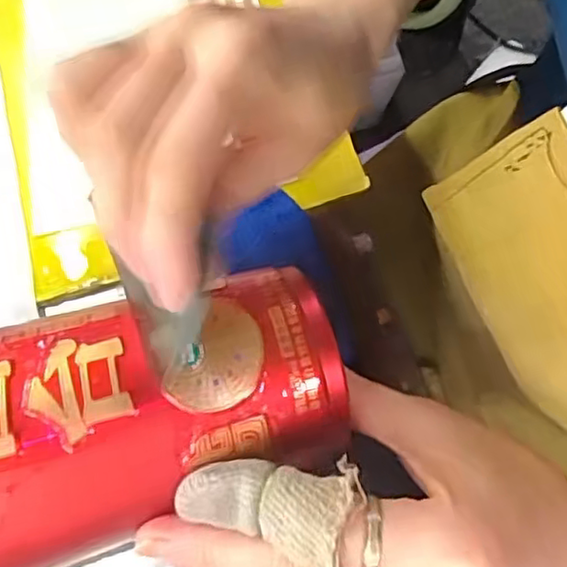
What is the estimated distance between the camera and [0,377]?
208mm

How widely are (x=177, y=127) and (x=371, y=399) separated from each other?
0.444 feet

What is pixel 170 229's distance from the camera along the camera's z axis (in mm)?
175

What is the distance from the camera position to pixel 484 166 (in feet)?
0.719

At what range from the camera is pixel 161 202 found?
0.171 meters

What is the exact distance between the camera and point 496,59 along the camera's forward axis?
0.492m

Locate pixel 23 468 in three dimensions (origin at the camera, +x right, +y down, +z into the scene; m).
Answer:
(-0.080, 0.054, 0.203)

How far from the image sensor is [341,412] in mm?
243

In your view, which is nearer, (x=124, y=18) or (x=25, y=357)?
(x=25, y=357)

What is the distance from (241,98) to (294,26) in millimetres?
44

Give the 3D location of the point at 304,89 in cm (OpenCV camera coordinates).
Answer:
(0.7, -6.6, 19.6)

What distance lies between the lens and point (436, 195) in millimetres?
254

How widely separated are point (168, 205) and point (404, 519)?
117 millimetres

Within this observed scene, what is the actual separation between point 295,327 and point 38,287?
0.624 feet

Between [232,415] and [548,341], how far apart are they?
0.107 metres

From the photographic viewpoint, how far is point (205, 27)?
180 millimetres

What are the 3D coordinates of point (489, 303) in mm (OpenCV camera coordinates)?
(77, 5, 236)

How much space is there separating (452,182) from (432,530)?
120mm

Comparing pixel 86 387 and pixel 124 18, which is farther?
pixel 124 18

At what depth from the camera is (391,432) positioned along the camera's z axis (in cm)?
24.1
